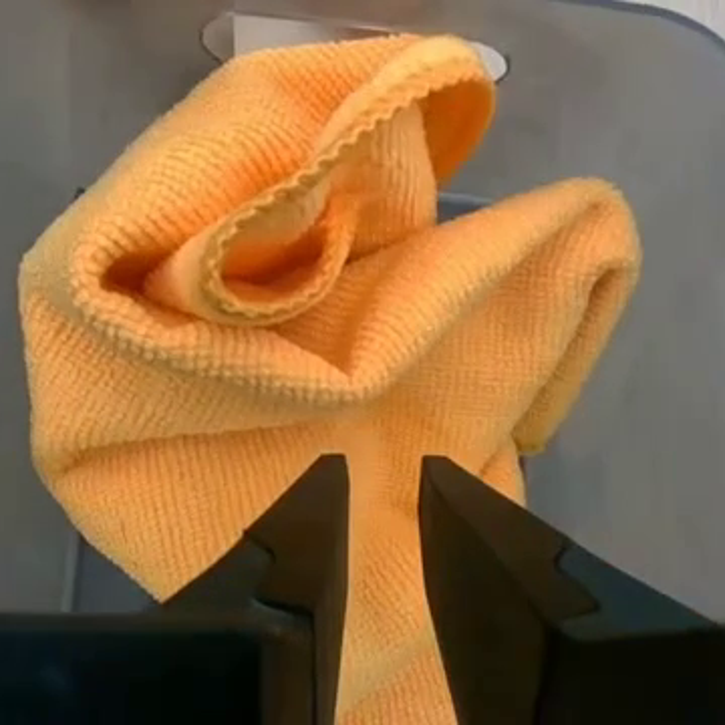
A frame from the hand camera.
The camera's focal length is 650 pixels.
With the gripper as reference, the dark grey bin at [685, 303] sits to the right.
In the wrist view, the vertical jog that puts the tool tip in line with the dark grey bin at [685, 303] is 0.006 metres up.
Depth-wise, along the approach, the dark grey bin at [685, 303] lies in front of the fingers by 0.089 metres.
